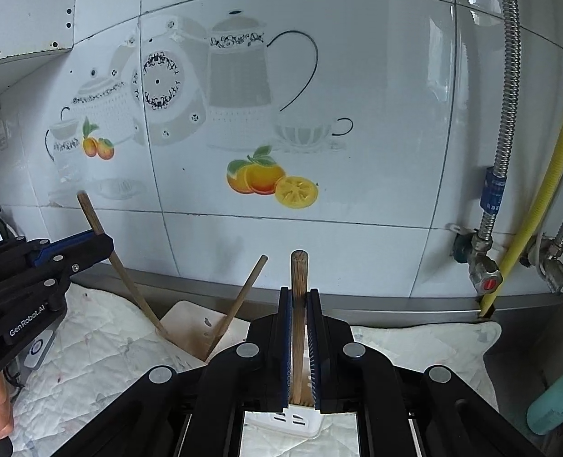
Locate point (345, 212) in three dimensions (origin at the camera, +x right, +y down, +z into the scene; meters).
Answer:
(0.069, -0.017, 0.299)

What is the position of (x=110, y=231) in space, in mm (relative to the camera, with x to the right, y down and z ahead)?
(-269, 6, 382)

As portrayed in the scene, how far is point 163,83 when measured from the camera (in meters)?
0.26

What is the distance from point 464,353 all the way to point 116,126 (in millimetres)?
588

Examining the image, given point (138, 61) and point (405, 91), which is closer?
point (405, 91)

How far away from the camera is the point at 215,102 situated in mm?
261

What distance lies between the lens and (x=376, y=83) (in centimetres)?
22.5

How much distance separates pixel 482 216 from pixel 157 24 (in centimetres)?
40.7

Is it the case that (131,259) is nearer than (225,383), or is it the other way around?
(225,383)

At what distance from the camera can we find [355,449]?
0.846ft

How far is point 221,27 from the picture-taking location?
0.22m

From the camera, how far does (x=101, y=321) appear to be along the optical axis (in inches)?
17.00

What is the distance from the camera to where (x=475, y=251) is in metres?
0.26

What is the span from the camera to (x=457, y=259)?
0.29m

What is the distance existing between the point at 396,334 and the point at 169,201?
0.34 metres

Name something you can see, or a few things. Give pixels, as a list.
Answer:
- soap bottle (562,394)

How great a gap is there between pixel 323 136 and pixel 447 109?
130 millimetres

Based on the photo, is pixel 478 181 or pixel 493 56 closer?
pixel 493 56
